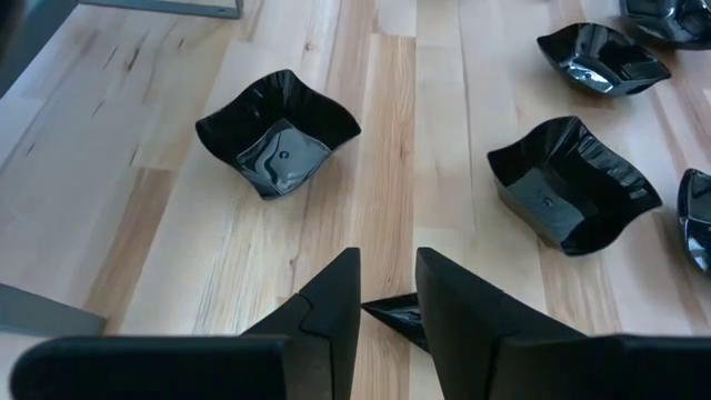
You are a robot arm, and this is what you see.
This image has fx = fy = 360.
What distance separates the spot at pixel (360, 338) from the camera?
From the lens, the spot at pixel (360, 338) is about 0.213 meters away.

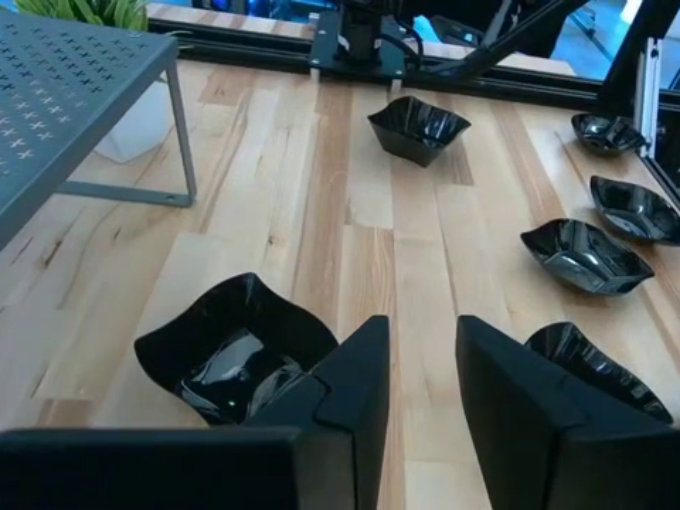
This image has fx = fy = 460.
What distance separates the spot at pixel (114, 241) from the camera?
From the lens, the spot at pixel (114, 241) is about 0.363 meters away.

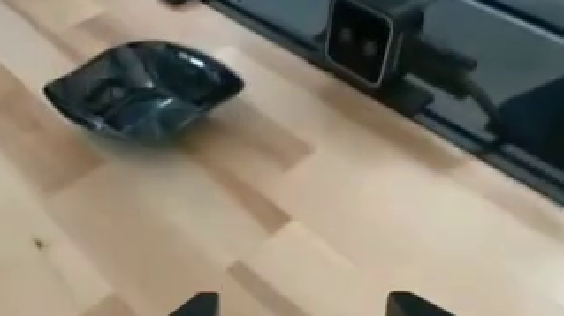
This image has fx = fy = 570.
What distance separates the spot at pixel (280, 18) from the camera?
From the lens, the spot at pixel (280, 18) is about 0.401 meters away.

